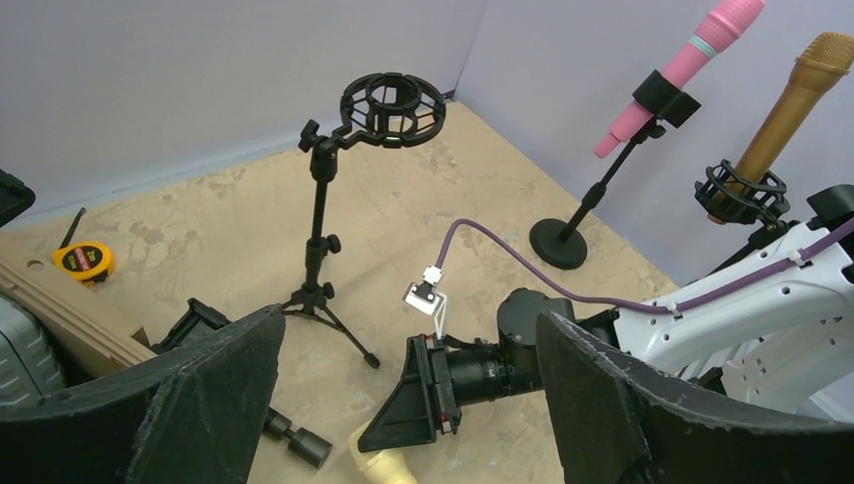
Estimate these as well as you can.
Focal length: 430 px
**Question:** From the tips of the fingers, how far forward along the approach axis is the little tripod stand @ (393, 105) in inches? Round it.
**Answer:** About 10 inches

**Question:** is it lined up with the little tripod stand @ (393, 105) within 1 inch or not
Return a boolean.
**Answer:** False

